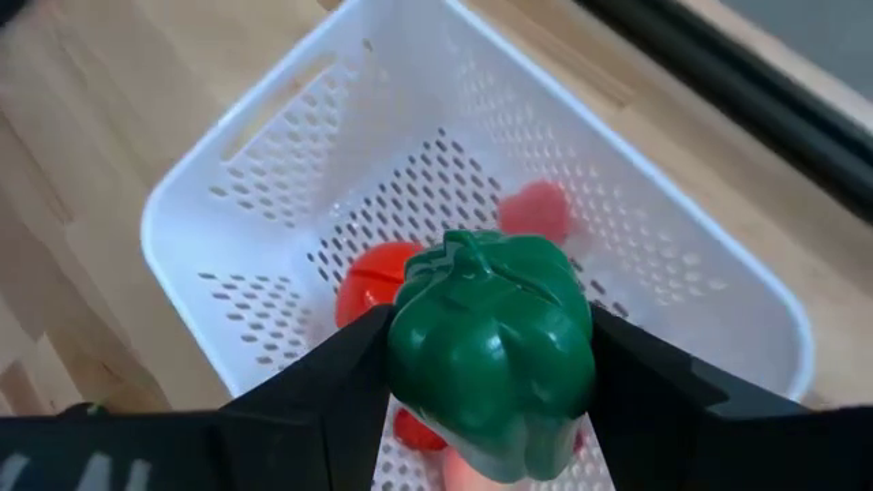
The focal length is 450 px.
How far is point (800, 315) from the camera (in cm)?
11.8
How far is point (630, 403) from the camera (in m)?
0.076
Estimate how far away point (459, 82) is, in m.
0.197
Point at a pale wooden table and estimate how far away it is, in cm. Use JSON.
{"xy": [97, 150], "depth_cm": 28.8}
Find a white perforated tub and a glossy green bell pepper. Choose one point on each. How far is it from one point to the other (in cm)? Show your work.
White perforated tub: at (273, 184), depth ≈ 20.6 cm
Glossy green bell pepper: at (491, 348), depth ≈ 7.9 cm
Difference in the image plane ≈ 10.0 cm
Depth difference = 20.6 - 7.9 = 12.7 cm
Total distance = sqrt(difference in the image plane^2 + depth difference^2) = sqrt(10.0^2 + 12.7^2) = 16.2 cm
